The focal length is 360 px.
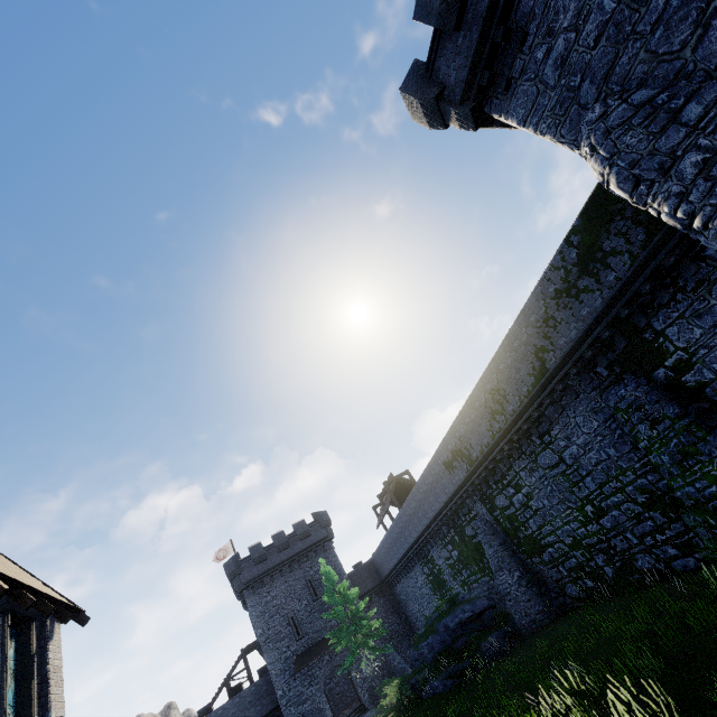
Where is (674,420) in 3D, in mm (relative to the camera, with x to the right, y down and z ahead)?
(9966, 1958, 11289)

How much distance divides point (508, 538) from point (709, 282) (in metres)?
16.6

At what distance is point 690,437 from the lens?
10875 mm

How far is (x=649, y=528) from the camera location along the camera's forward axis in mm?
13781

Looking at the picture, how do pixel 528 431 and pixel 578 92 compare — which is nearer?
pixel 578 92

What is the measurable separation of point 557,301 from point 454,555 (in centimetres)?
2104

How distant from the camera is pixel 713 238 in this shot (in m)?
7.54

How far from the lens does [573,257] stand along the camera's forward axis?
12.9 meters

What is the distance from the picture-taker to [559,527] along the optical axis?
17.5 m

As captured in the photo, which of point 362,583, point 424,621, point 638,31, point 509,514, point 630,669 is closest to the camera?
point 638,31

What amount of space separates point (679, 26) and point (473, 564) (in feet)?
89.6

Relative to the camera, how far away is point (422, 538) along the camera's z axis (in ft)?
95.6

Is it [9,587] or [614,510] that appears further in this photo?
[614,510]

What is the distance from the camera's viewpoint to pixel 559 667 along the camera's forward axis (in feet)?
41.3

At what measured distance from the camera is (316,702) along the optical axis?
3120 centimetres

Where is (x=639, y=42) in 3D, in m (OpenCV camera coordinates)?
(6.17, -6.96, 7.88)

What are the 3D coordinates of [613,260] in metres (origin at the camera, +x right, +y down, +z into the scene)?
(8.40, -3.23, 11.82)

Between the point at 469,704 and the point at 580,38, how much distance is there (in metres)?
23.6

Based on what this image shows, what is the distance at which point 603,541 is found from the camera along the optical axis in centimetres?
1564

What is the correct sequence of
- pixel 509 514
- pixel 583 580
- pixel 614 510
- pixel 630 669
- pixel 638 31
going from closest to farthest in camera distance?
pixel 638 31 < pixel 630 669 < pixel 614 510 < pixel 583 580 < pixel 509 514

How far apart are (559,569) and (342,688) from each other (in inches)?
1320

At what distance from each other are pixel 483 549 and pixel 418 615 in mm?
18124

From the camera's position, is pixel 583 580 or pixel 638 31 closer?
pixel 638 31
